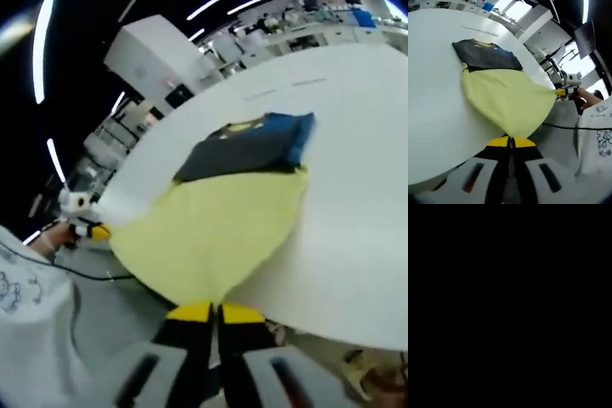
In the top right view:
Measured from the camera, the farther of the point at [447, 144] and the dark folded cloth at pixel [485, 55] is the dark folded cloth at pixel [485, 55].
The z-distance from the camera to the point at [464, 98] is 19.6 cm.
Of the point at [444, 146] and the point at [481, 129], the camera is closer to the point at [444, 146].
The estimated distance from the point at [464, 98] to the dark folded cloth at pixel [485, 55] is 21.0 cm.
